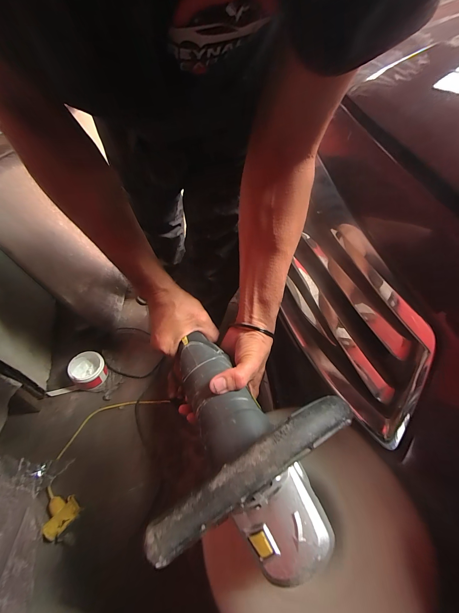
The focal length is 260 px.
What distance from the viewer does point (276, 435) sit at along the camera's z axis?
0.639 ft

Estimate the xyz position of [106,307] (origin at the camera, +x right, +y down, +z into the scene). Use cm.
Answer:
(-45.3, 0.5, 96.9)

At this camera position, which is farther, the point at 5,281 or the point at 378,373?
the point at 5,281

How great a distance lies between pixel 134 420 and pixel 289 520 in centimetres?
70.6

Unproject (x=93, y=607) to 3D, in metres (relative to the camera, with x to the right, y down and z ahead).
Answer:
(-0.293, 0.646, 0.565)

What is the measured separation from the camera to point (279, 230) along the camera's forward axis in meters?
0.32

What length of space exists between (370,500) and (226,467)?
0.16 metres

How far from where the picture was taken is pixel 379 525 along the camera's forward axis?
245 millimetres

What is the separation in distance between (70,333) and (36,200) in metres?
0.48

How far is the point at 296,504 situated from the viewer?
226mm

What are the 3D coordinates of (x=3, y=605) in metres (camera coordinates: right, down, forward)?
(-0.371, 0.491, 0.432)

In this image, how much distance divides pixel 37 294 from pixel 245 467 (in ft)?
3.16

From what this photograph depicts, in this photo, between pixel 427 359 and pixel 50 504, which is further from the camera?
pixel 50 504

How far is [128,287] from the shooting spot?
1.16m

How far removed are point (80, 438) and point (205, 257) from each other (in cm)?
62.4

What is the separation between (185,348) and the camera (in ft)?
1.15

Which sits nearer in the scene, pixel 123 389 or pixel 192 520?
pixel 192 520

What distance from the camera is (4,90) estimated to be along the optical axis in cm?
24.2

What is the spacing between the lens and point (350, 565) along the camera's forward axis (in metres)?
0.24

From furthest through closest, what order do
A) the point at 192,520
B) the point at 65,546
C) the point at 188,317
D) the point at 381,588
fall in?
the point at 65,546
the point at 188,317
the point at 381,588
the point at 192,520

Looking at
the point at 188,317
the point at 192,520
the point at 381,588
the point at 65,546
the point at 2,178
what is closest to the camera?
the point at 192,520

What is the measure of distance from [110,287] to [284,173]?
0.94 m

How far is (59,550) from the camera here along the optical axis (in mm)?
604
